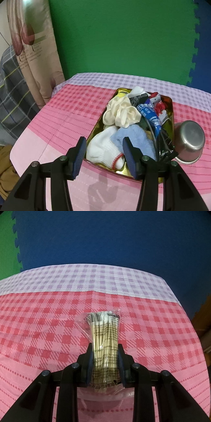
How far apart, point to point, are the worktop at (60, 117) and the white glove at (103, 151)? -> Approximately 214 mm.
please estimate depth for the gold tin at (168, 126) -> 223 mm from the camera.
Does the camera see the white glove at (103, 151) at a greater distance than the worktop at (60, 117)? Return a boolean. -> false
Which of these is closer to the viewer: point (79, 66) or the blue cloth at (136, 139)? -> The blue cloth at (136, 139) sits closer.
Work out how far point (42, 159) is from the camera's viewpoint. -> About 215 mm.
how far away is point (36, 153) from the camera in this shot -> That's 229 mm.
